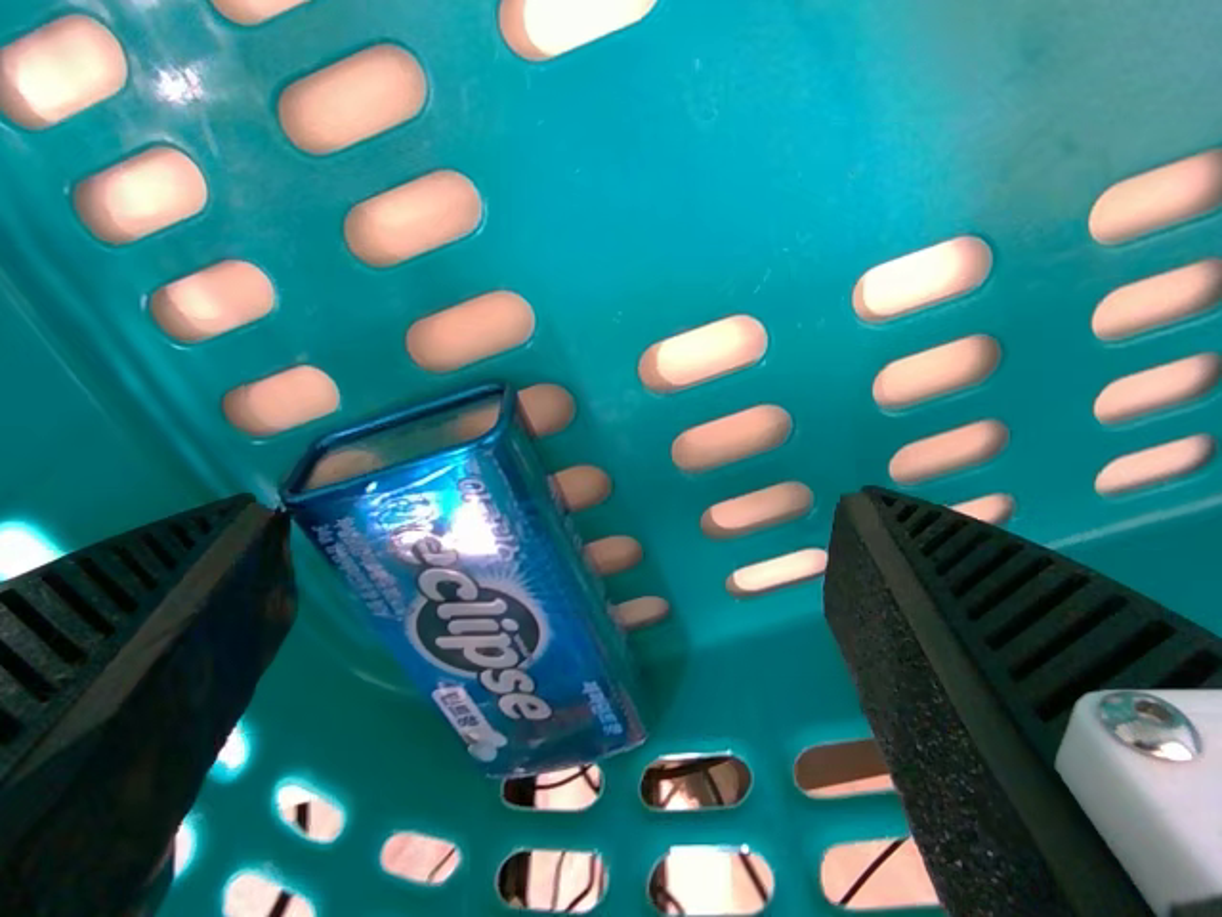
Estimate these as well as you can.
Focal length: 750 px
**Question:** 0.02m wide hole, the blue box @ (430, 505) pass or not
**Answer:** no

